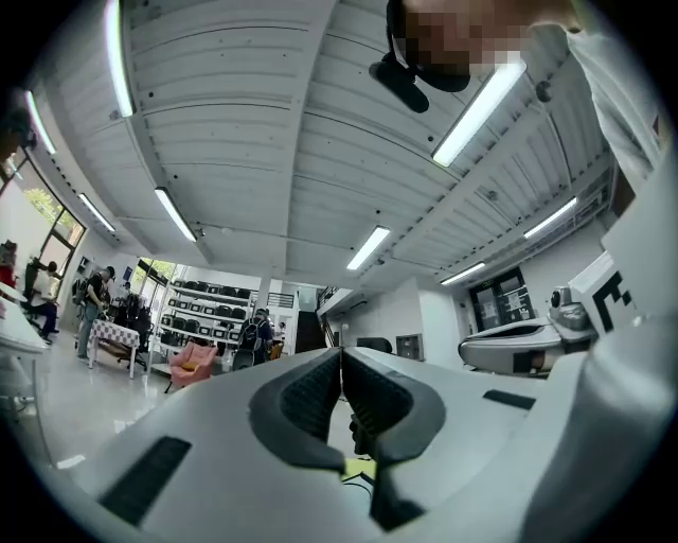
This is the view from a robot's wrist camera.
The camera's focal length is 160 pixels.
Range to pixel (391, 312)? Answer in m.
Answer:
In this image, the depth of pixel (391, 312) is roughly 4.45 m.
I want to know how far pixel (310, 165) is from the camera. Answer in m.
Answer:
Pixel (310, 165) sits 1.57 m from the camera.
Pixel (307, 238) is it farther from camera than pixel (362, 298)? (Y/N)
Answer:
N
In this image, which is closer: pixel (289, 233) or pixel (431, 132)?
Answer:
Looking at pixel (289, 233) and pixel (431, 132), what sits nearer the lens is pixel (431, 132).
